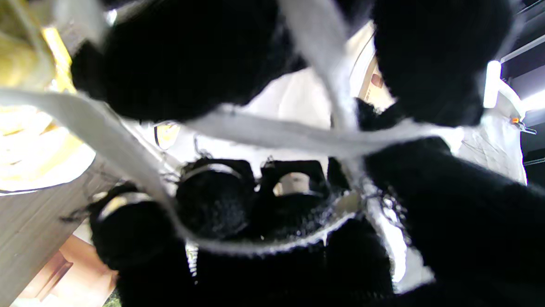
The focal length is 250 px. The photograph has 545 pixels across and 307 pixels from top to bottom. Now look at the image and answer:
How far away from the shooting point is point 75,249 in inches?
15.23

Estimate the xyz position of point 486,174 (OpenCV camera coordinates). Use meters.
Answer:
(0.047, 0.005, 0.057)

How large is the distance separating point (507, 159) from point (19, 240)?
1.29 metres

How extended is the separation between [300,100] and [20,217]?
53.5 centimetres

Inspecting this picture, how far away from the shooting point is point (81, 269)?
0.38 m

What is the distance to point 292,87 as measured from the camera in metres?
0.62

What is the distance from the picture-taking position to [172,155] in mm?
486

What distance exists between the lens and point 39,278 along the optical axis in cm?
35.8

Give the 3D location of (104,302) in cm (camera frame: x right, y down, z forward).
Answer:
(-26.6, 23.5, 38.8)

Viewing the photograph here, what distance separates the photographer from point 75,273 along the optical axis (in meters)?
0.38

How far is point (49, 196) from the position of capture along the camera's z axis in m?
0.26

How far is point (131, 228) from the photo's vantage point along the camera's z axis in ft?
0.24

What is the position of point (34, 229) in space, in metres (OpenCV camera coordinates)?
(-0.266, 0.085, 0.272)

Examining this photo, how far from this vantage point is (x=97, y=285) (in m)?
0.39

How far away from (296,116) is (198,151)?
0.814 ft
